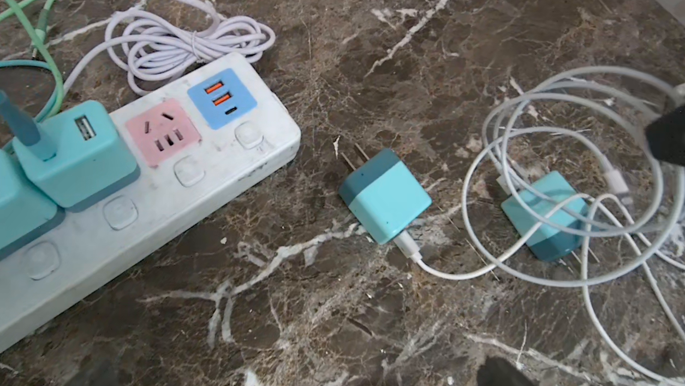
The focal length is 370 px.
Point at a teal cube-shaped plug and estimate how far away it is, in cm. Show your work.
Pixel: (384, 195)
Edge pixels: (361, 166), (407, 226)
Span in pixels = √((407 − 361)² + (226 − 166)²) = 76 px
Actual span ≈ 4.5 cm
Distance from the camera = focal length × actual span / span in pixels = 370 × 4.5 / 76 = 21.9 cm
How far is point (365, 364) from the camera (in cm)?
21.2
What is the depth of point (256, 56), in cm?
27.4
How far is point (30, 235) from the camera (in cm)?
17.9
